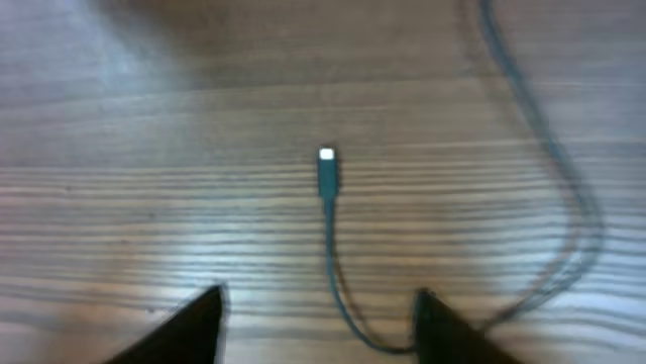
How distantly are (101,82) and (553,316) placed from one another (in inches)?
13.25

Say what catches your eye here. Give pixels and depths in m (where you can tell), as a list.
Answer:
- connector [327, 169]: 0.206 m
- cable [329, 235]

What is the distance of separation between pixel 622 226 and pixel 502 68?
0.405ft

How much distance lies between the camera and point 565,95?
179 mm

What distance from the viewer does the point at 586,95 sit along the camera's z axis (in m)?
0.177

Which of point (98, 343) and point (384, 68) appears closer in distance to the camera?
point (384, 68)

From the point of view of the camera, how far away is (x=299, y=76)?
19.2 centimetres

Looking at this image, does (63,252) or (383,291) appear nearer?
(383,291)

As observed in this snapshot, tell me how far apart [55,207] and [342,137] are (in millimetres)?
219

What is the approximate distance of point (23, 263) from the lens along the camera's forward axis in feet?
0.851

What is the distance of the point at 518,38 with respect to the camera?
17.3cm

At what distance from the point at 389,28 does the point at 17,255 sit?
1.057ft

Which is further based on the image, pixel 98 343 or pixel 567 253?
pixel 98 343

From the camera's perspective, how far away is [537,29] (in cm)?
17.1

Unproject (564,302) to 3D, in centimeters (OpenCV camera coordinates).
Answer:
(16.3, 8.1, 21.6)

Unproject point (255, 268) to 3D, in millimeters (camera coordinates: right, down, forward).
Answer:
(-46, 63, 235)

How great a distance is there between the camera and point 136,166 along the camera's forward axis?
8.74 inches

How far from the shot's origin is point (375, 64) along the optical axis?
186 millimetres
